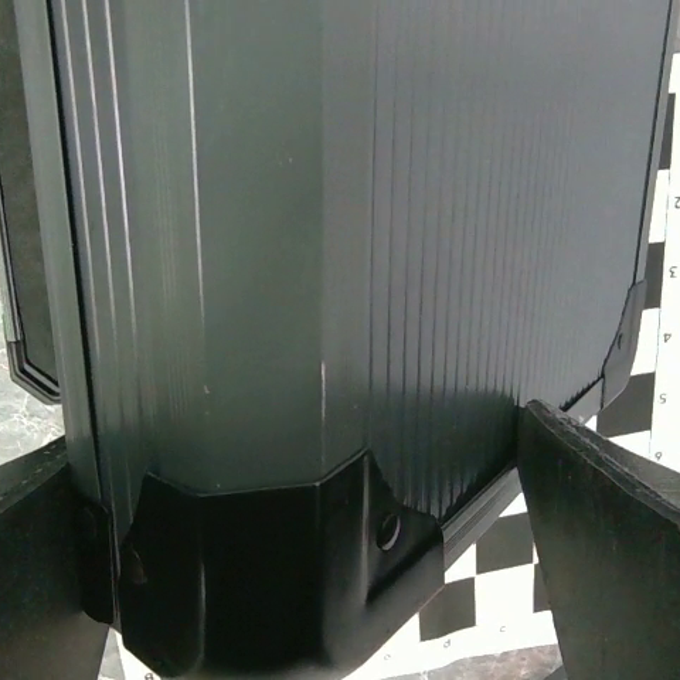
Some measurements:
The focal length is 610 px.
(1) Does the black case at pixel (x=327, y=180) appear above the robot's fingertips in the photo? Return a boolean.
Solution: True
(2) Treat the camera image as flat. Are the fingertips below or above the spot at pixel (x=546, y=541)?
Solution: Above
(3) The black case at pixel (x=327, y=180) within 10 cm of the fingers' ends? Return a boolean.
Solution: True
